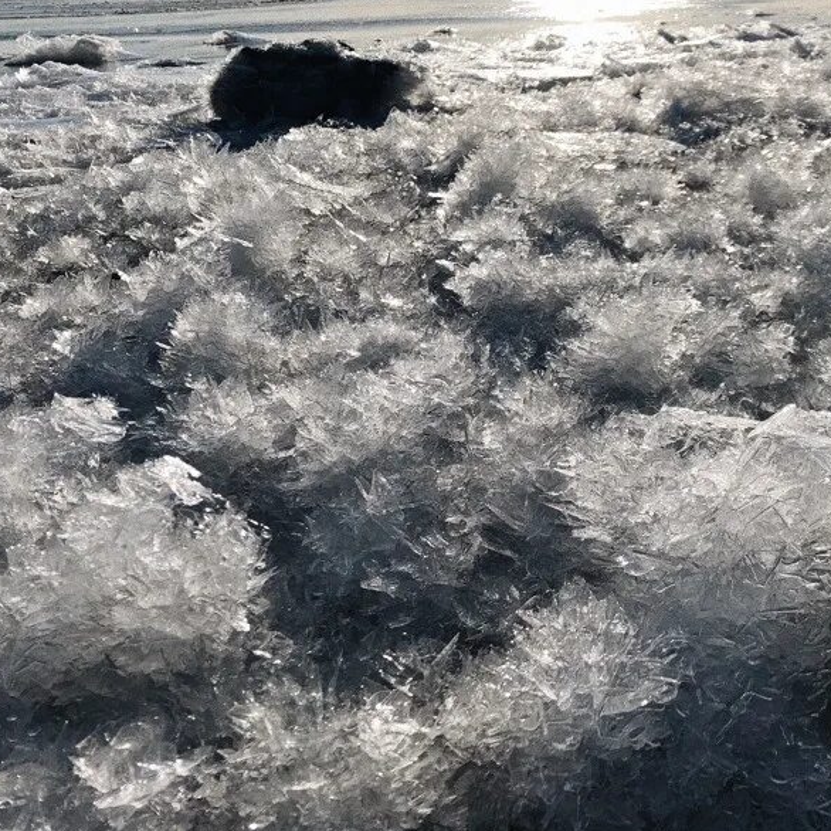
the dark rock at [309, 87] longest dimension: 0.55 metres
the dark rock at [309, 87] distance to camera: 2.82 metres
